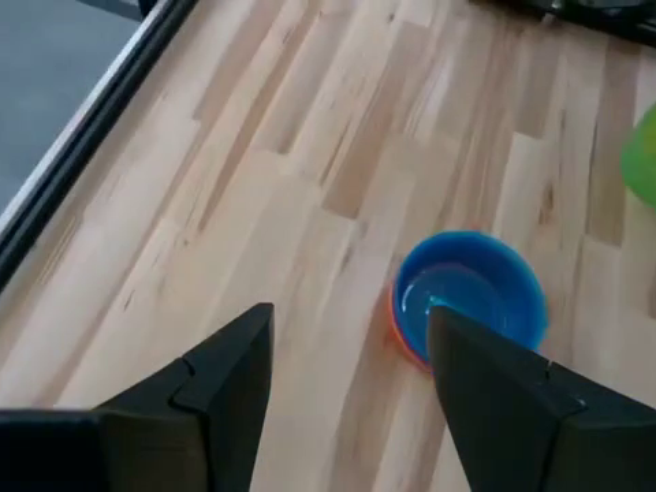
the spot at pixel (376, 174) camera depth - 46.2 cm
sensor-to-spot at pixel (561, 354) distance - 40.6 cm
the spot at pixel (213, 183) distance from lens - 44.0 cm
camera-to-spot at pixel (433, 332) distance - 10.1 cm
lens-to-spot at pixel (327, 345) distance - 39.0 cm
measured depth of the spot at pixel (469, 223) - 44.9 cm
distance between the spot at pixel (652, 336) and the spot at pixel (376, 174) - 30.6 cm
